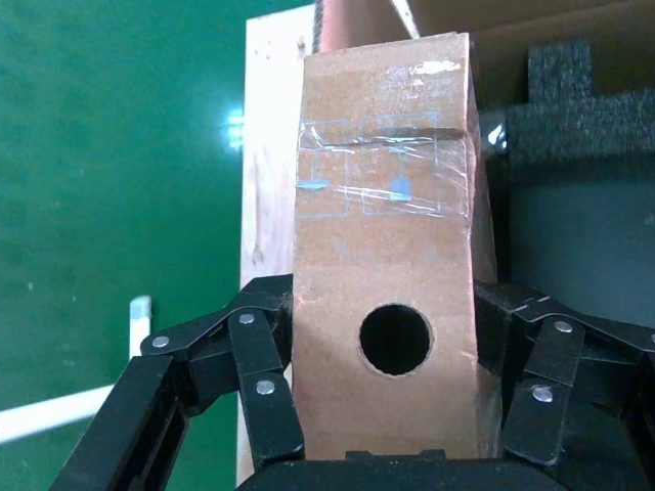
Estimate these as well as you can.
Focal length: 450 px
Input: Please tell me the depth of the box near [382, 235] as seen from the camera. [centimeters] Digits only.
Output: 13.3
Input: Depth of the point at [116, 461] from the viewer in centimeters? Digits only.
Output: 8.0
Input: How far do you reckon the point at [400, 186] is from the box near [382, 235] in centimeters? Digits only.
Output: 1.6
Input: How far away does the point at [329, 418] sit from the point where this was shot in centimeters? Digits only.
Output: 12.7
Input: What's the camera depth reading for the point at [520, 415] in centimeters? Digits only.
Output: 8.4
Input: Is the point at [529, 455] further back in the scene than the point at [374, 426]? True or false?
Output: false
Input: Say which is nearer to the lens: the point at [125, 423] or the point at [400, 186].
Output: point at [125, 423]
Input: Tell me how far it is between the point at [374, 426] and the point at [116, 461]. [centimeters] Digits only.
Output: 6.8
